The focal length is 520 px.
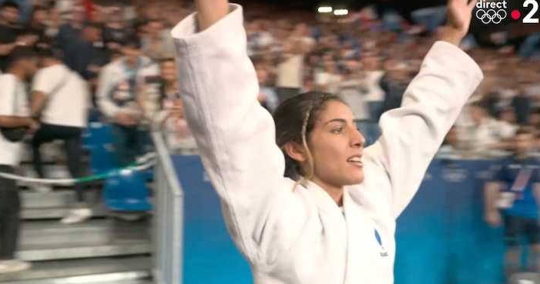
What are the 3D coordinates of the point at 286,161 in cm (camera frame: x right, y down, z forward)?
(4, 5, 136)

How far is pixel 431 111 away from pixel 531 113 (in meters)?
6.03

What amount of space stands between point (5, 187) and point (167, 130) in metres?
1.12

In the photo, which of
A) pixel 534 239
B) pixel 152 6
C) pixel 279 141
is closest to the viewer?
pixel 279 141

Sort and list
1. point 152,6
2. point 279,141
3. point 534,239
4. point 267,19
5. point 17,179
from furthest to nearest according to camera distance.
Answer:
point 267,19 > point 152,6 > point 534,239 > point 17,179 > point 279,141

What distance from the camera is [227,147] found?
947 millimetres

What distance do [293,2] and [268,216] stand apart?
10.5m

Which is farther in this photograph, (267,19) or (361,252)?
(267,19)

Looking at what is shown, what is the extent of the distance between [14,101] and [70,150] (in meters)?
0.60

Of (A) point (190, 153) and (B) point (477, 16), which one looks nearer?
(A) point (190, 153)

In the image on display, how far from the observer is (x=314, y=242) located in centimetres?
107

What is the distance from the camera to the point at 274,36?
5975 millimetres

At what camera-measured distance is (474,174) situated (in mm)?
5173

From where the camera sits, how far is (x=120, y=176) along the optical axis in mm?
3737

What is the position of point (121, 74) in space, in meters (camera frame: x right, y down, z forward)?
(-1.22, -0.56, 4.23)

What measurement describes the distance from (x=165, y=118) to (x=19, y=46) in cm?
113

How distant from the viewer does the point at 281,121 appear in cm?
135

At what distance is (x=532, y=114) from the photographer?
6.72 metres

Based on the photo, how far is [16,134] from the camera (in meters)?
3.38

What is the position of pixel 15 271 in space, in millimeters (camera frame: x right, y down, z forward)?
(-1676, 853, 3367)

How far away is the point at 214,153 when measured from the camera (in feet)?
3.14

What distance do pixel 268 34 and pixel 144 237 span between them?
2.93m

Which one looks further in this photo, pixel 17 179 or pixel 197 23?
pixel 17 179
